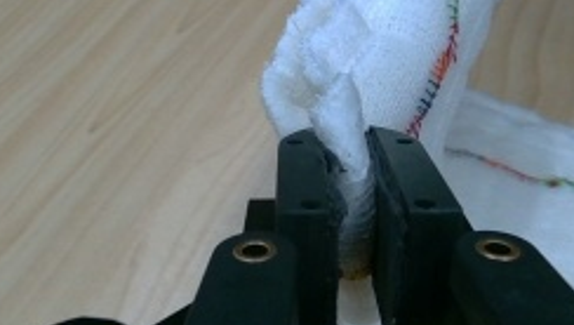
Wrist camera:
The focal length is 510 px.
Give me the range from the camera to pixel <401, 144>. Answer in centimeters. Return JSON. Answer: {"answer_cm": 10}
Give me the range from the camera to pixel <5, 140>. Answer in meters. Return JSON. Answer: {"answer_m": 0.26}
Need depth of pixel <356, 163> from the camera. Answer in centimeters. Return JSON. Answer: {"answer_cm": 10}
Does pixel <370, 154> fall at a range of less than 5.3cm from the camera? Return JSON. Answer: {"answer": false}
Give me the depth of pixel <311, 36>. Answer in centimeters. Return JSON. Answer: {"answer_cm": 11}
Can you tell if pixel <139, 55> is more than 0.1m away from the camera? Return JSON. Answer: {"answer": true}
